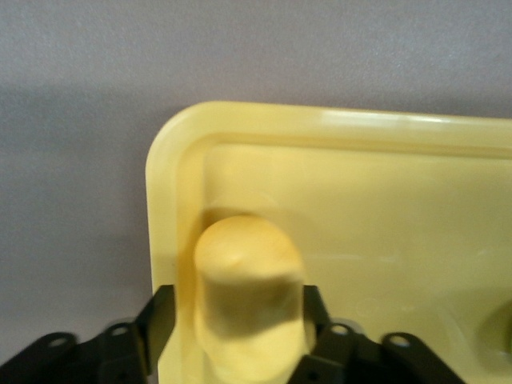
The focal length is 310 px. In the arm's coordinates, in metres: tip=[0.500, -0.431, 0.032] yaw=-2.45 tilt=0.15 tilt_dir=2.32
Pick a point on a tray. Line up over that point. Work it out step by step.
Tray: pixel (392, 203)
Where the gripper would land: (239, 312)
Offset right in the picture: about 0.090 m
Offset up in the picture: about 0.050 m
Picture right, in the arm's axes = (cos(yaw), sin(yaw)) = (cos(-2.45), sin(-2.45)) = (-0.770, -0.638)
Picture up, in the arm's axes = (-sin(yaw), cos(yaw)) = (0.638, -0.770)
Move = offset right * picture right + offset up * picture up = 0.090 * (-0.770, -0.638) + 0.050 * (0.638, -0.770) = (-0.037, -0.096) m
New position = tip + move = (0.500, -0.431) + (-0.037, -0.096) = (0.463, -0.527) m
Length of the move = sqrt((-0.037)^2 + (-0.096)^2) = 0.103 m
Lined up before moving (within 0.02 m)? 0.103 >= 0.02, so no
